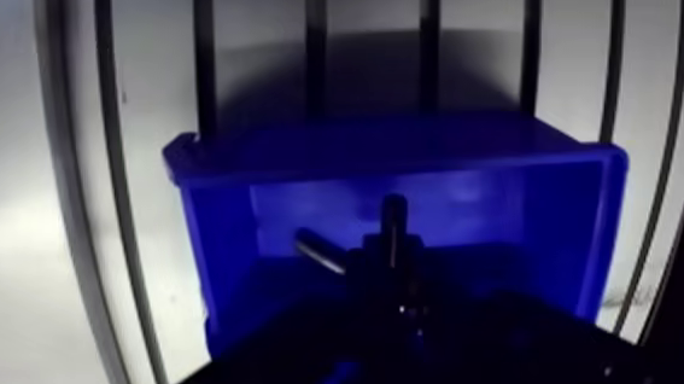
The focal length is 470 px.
From the viewpoint, point (146, 221) is farther than point (148, 29) by approximately 3 centimetres.
Point (1, 217) lies at roughly 21 centimetres from the camera.
The distance from the camera to the short grey cylinder at (315, 250) comes out to 22 centimetres.
